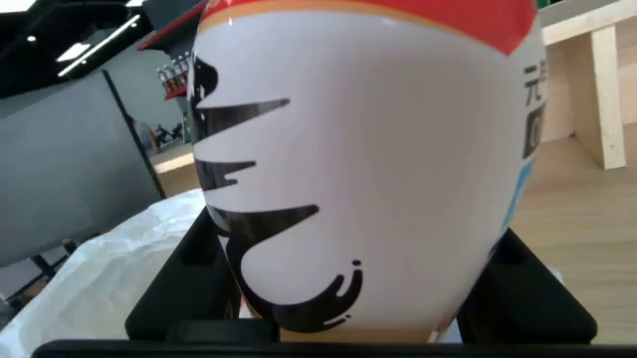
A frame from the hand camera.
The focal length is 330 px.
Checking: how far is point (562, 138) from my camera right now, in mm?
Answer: 442 mm
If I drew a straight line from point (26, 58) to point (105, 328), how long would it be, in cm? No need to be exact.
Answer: 485 cm
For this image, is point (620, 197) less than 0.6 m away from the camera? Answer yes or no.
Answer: yes
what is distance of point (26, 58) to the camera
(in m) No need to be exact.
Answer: 3.79 m
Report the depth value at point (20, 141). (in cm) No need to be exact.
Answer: 64 cm
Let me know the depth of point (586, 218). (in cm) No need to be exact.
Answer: 32 cm
